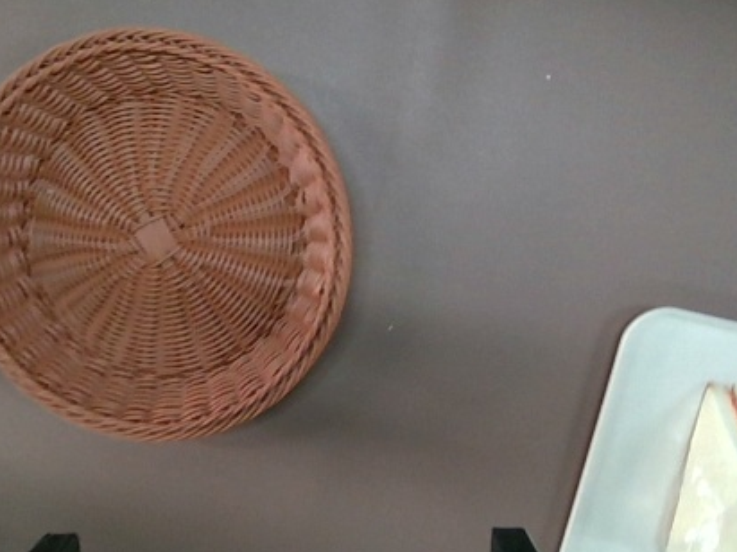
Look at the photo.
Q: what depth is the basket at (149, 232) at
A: 0.528 m
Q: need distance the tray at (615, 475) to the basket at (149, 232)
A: 0.412 m
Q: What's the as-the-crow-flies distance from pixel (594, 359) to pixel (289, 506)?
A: 0.271 m
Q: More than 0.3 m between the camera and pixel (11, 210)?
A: Yes
